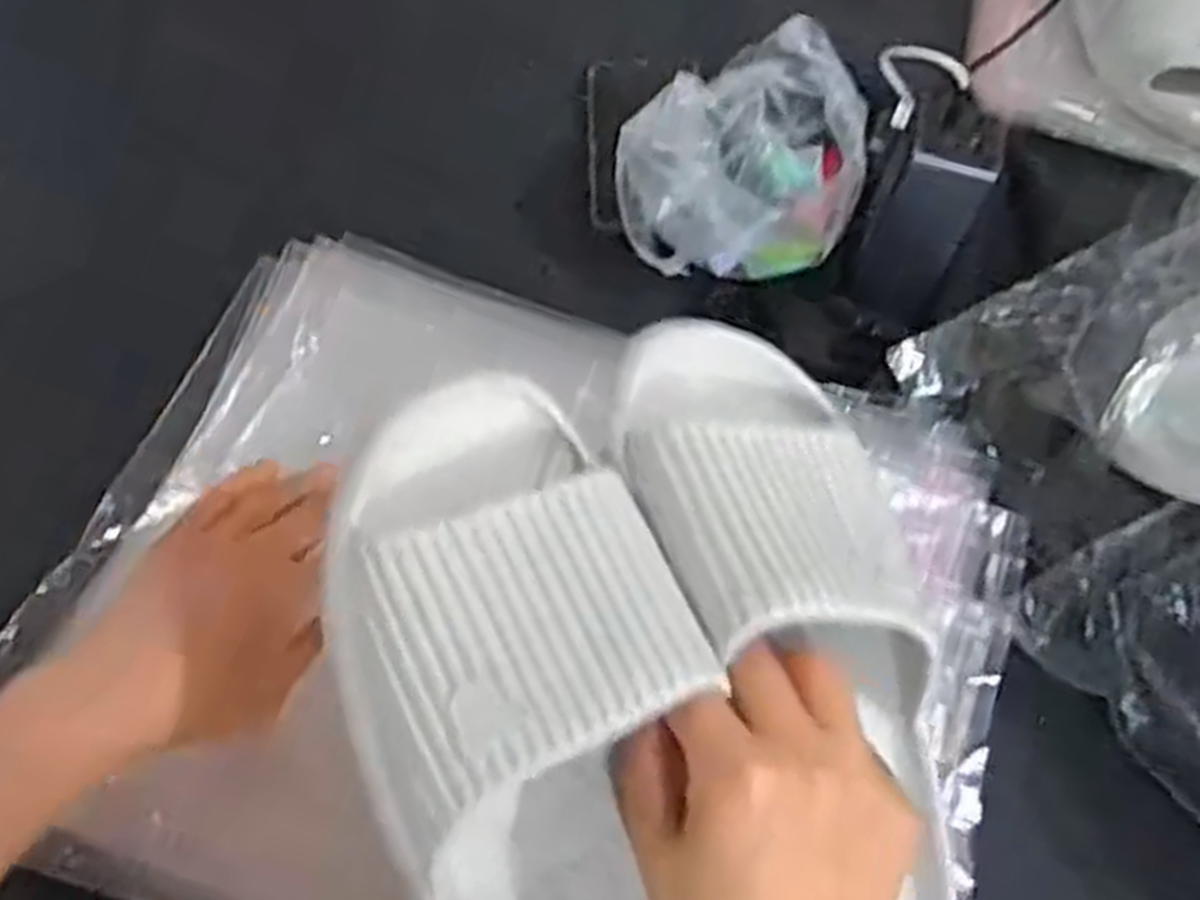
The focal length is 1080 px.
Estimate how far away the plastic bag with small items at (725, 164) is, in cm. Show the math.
Edge pixels: (792, 16), (792, 276)
Physical size ≈ 15.6 cm
Apparent size = 276 − 16 = 260 px
Distance = focal length × physical size ÷ apparent size = 1080 × 15.6 ÷ 260 = 64.8 cm
